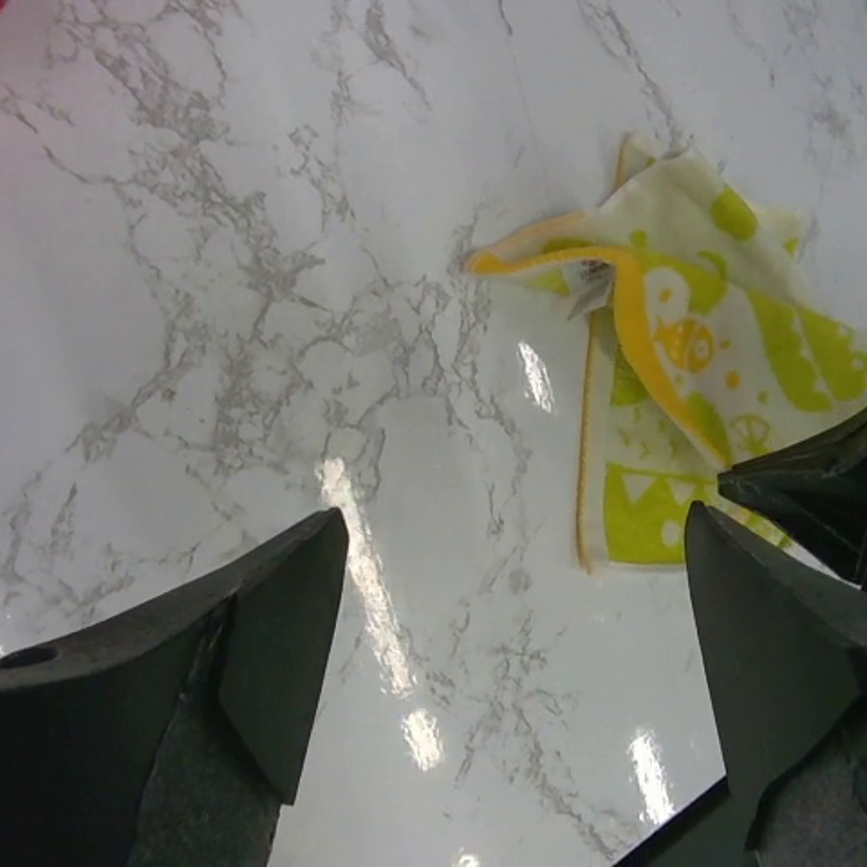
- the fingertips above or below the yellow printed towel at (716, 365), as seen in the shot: below
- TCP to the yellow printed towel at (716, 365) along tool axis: 8 inches
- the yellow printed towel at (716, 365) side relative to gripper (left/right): right
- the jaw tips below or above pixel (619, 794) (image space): above
